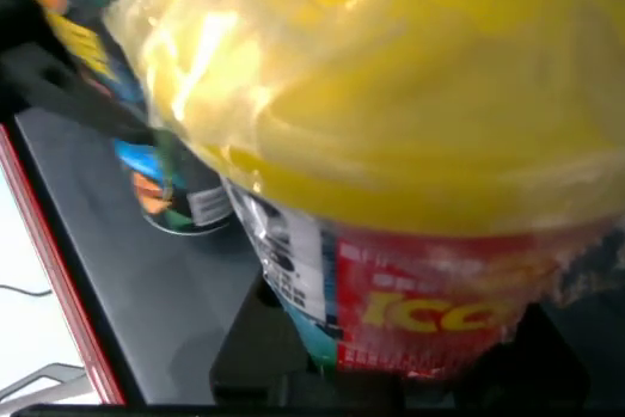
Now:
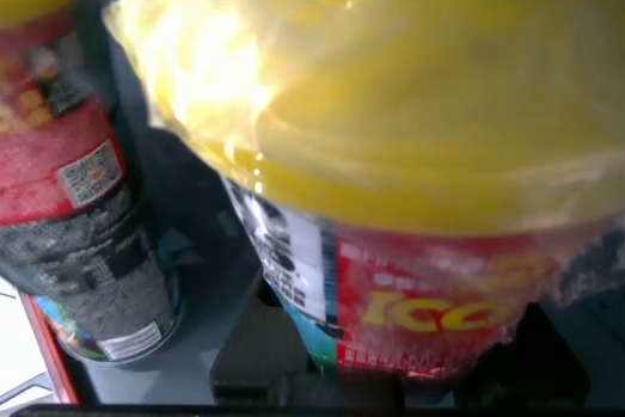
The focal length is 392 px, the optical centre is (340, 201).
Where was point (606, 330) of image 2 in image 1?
[610, 312]
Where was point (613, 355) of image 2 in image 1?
[617, 336]
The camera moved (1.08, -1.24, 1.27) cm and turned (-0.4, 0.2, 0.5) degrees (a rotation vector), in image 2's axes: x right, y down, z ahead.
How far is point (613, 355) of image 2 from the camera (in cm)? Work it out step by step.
In image 1: (617, 336)
Lens distortion: small
Without the rotation = (617, 336) rotated by (0.4, -0.2, -0.5) degrees = (615, 330)
Shift in y = 330 - 355 = -25 px
Pixels from centre = 330 - 201 = 129 px
Depth = (focal length · move down - pixels from centre · move ahead) / shift = (392 · (-1.24) - 129 · 1.27) / (-25) = (-486.08 - 163.83) / (-25) = -649.91 / (-25) = 26.0 cm
